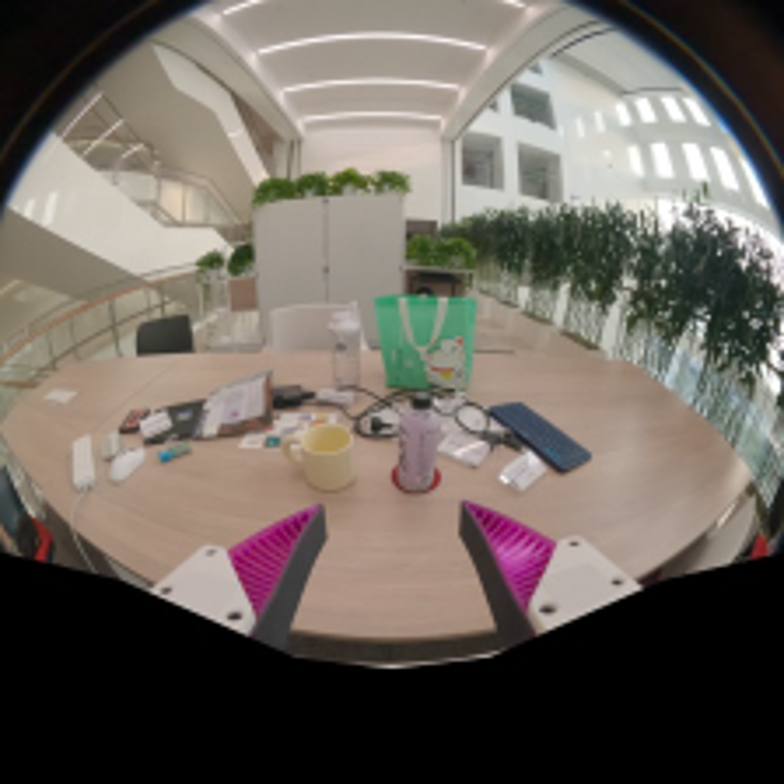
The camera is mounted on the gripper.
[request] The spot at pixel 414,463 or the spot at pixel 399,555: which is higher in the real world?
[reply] the spot at pixel 414,463
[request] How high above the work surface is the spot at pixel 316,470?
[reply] approximately 47 mm
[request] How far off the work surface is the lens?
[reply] approximately 382 mm
